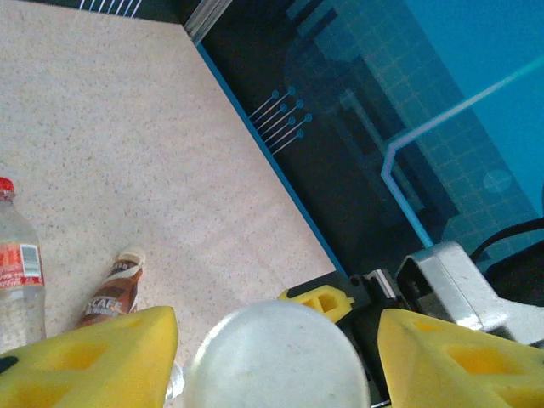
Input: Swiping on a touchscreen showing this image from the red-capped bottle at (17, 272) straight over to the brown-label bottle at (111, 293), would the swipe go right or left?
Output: right
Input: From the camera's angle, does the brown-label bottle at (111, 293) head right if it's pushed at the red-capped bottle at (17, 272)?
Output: no
